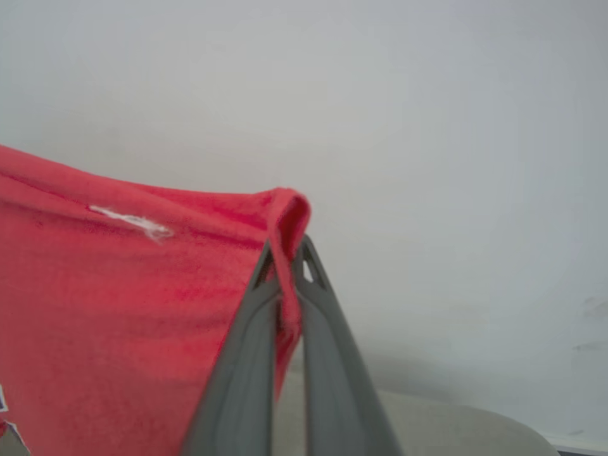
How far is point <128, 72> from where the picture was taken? 36.4 centimeters
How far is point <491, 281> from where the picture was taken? 46.8 centimeters
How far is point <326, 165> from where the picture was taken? 40.0 centimeters
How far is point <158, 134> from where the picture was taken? 39.9 centimeters
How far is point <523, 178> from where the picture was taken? 38.6 centimeters
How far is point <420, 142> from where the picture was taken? 37.5 centimeters
